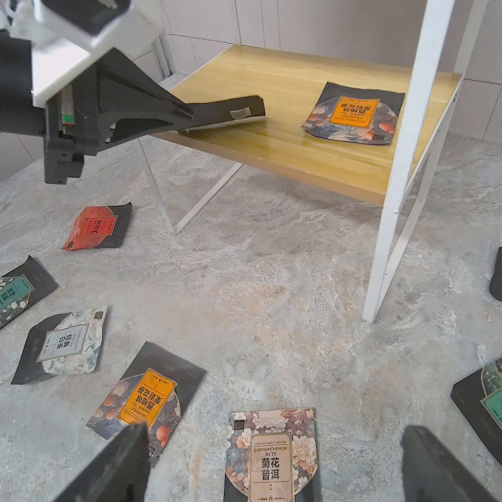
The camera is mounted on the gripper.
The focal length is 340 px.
Along the approach axis, how far is the green-label tea bag seen at column 232, row 110 ahead of the jaws? Measure in mm. Roughly is fine. Digits only.
274

how far left or right do the fingers have to go to be in line with the green-label tea bag seen at column 232, row 110
Measure in mm. Roughly is fine.
left by 41

